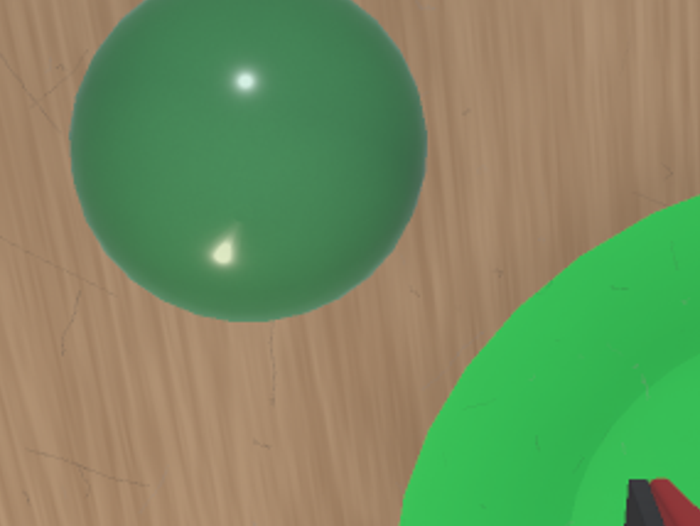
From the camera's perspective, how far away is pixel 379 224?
0.230m

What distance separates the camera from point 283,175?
215 mm

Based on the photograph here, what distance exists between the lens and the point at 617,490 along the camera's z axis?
31.8cm

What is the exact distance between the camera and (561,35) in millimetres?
274

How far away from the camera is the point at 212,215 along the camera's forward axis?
21.7 cm
